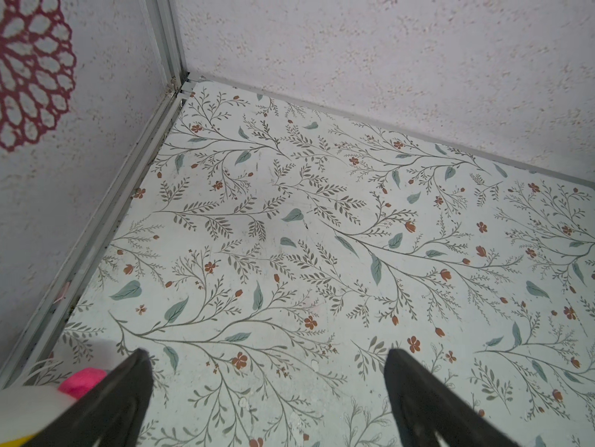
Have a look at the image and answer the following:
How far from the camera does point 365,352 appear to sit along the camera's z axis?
0.302 m

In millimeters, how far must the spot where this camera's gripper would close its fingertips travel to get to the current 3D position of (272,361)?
207

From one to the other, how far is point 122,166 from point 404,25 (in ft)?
1.514

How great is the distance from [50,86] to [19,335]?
27.1cm

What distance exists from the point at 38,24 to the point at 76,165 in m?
0.141

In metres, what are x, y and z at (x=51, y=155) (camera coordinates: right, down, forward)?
(-0.283, -0.073, 0.258)

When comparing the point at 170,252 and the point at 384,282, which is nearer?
the point at 170,252

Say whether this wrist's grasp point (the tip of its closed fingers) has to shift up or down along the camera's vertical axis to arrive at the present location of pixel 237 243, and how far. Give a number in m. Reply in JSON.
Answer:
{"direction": "up", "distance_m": 0.025}

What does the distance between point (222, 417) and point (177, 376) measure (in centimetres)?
6.0

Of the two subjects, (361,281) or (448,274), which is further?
(448,274)

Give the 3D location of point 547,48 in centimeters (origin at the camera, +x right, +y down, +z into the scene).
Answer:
(33.0, -21.8, 36.9)

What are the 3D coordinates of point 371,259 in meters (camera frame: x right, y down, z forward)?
(0.097, 0.046, 0.351)

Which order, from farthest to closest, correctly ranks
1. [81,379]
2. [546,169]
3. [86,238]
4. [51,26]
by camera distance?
[546,169] → [86,238] → [51,26] → [81,379]

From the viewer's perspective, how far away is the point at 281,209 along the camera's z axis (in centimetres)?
35.6

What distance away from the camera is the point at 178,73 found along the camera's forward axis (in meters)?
0.441

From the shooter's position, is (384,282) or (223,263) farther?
(384,282)

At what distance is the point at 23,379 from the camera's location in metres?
0.224

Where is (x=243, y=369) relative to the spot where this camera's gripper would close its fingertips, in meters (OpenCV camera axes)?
(-0.049, 0.098, 0.174)

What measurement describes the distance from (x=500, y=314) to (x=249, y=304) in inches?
12.87

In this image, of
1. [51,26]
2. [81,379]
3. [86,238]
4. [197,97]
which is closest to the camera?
[81,379]

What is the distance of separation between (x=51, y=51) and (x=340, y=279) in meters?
0.401

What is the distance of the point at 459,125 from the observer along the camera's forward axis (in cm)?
48.0

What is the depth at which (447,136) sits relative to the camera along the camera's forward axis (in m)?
0.499

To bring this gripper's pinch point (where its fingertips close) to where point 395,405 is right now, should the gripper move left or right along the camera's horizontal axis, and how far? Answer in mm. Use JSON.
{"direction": "right", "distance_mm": 45}

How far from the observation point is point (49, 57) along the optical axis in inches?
9.14

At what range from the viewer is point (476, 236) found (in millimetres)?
401

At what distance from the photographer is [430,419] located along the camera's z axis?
0.251 ft
